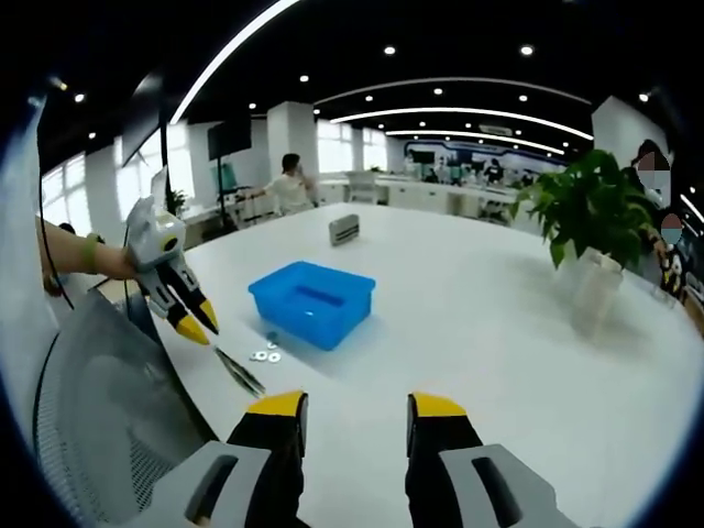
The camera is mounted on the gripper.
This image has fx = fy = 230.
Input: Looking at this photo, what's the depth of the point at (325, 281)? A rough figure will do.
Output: 39 cm
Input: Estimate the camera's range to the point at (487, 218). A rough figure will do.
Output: 361 cm
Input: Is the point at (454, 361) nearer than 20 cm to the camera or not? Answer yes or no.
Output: no
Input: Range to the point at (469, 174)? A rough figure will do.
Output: 425 cm
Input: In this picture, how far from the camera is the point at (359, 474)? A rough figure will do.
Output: 15 cm
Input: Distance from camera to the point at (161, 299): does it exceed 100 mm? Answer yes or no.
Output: yes
